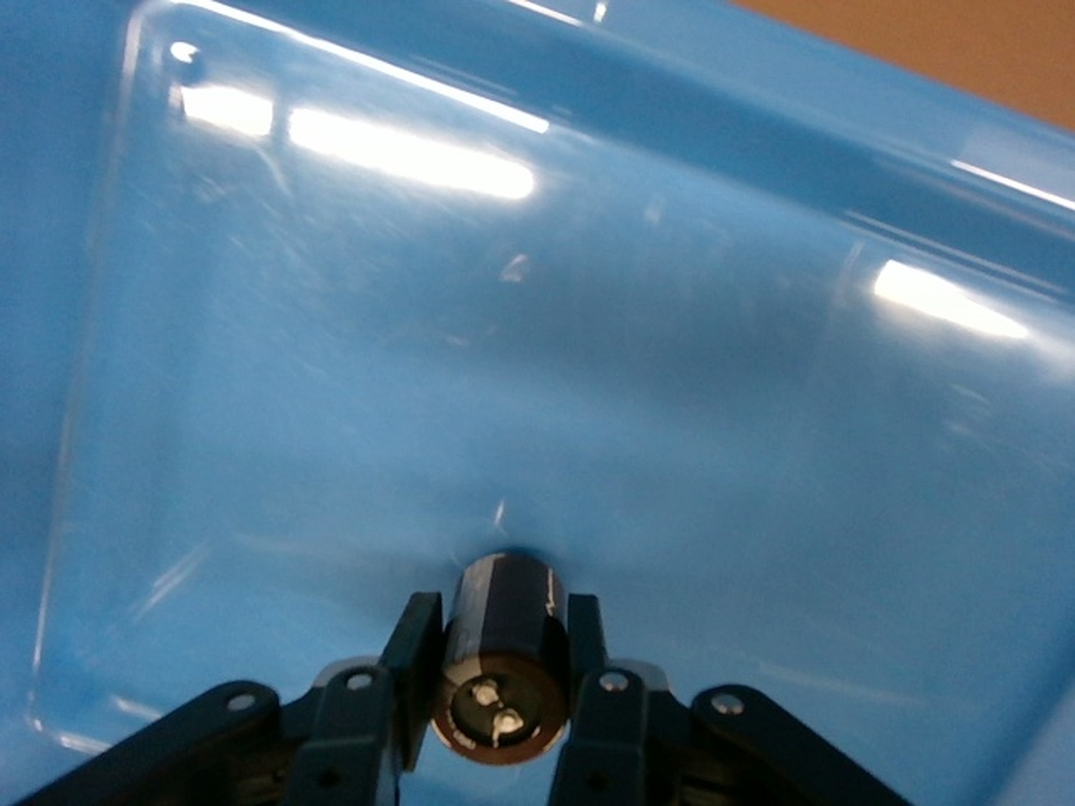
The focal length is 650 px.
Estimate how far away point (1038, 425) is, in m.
0.165
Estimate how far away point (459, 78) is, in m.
0.147
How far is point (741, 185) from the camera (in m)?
0.151
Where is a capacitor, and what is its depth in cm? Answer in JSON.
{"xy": [504, 630], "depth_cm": 13.8}
